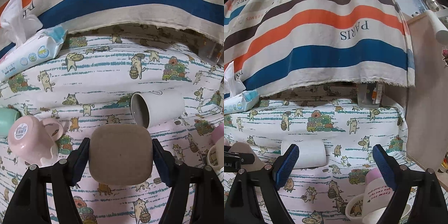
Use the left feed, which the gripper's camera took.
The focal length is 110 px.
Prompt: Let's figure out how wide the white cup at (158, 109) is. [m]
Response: 0.063m

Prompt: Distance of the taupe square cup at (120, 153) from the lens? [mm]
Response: 93mm

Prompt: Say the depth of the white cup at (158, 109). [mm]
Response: 202mm

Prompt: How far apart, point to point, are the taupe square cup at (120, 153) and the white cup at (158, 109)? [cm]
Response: 13.7cm

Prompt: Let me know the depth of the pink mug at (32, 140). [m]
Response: 0.127m

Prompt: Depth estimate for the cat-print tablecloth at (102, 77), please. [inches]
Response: 8.4in

